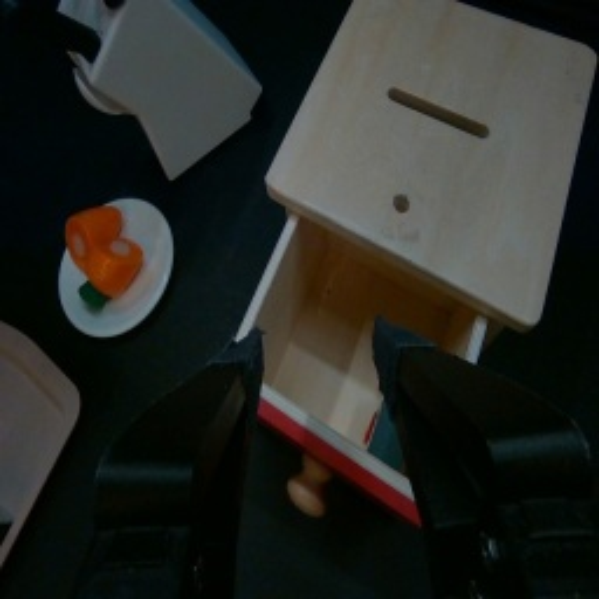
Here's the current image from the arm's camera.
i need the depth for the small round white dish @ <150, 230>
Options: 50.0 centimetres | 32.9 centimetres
32.9 centimetres
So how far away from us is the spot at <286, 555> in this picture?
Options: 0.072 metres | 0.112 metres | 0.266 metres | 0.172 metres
0.266 metres
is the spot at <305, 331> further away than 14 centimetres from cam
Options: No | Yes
Yes
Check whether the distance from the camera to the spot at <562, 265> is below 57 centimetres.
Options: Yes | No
Yes
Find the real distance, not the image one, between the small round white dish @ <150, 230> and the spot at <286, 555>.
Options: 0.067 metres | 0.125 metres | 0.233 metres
0.233 metres
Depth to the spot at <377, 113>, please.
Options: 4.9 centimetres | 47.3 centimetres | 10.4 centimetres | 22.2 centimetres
22.2 centimetres
